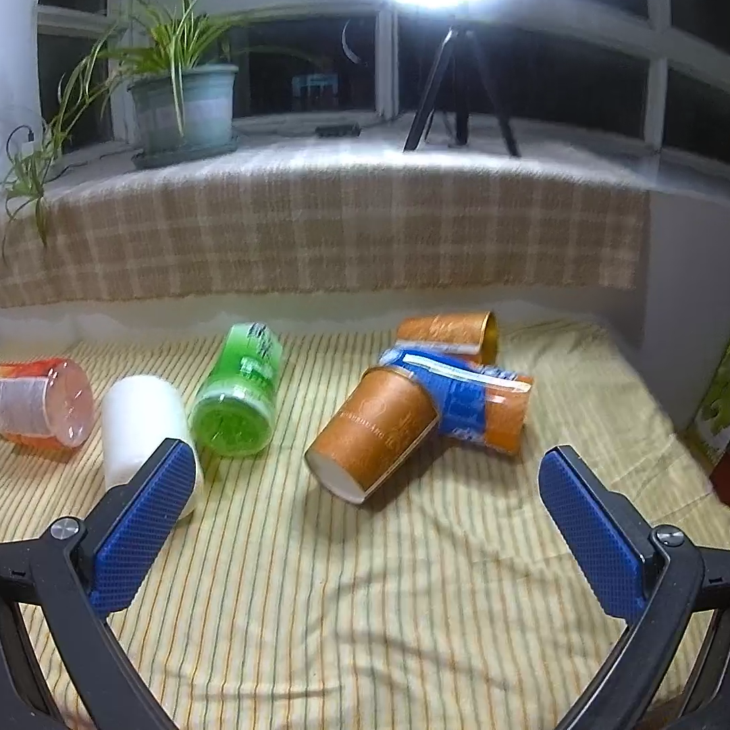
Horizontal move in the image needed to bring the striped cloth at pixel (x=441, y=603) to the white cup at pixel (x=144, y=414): left.
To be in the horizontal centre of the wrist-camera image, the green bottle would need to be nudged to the right.
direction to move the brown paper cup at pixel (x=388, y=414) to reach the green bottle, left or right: left
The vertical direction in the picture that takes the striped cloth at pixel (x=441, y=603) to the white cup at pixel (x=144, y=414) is up.
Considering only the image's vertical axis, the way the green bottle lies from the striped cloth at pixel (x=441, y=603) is up.
